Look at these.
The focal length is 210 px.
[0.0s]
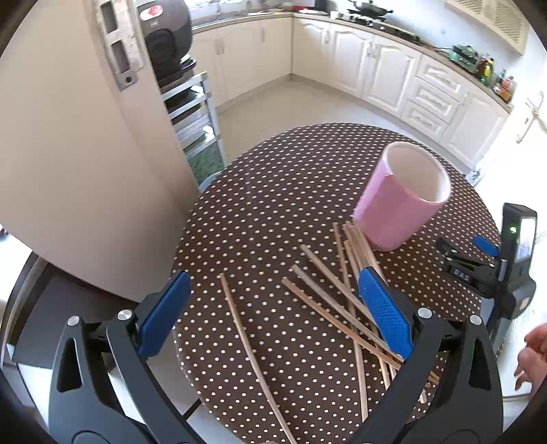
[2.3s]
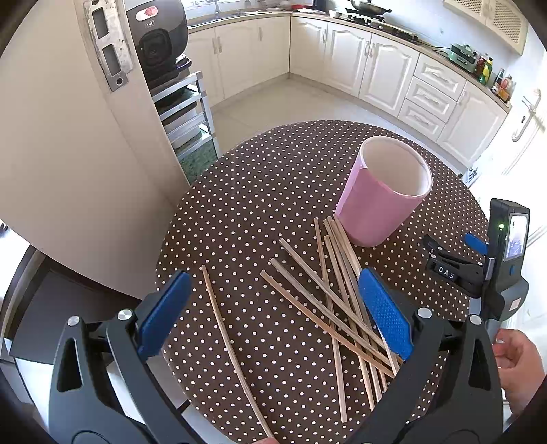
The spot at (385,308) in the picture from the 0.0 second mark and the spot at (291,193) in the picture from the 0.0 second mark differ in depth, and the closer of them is the spot at (385,308) in the picture from the 0.0 second mark.
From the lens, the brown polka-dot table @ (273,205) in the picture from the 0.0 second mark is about 10.5 inches away.
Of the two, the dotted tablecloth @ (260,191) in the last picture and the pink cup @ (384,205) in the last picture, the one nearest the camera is the pink cup.
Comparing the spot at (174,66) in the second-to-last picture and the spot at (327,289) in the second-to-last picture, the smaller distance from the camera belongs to the spot at (327,289) in the second-to-last picture.
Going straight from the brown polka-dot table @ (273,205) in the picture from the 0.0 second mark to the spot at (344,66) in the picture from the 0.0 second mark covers 71.1 inches.
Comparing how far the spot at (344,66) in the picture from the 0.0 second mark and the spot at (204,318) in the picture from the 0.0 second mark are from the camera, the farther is the spot at (344,66) in the picture from the 0.0 second mark.
